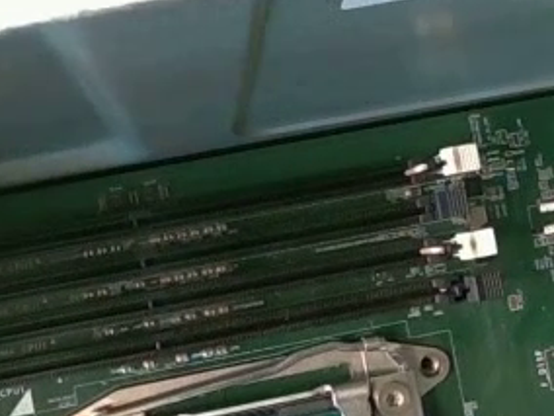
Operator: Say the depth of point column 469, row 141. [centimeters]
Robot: 20.3 centimeters, roughly.
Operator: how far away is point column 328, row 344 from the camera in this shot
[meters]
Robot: I'd say 0.193 meters.
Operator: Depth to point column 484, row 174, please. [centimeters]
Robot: 20.4 centimeters or so.
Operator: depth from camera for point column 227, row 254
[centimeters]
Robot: It's about 19.3 centimeters away.
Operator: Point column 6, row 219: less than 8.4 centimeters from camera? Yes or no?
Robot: No
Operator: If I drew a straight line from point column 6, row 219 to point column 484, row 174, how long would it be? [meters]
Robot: Somewhere around 0.123 meters.
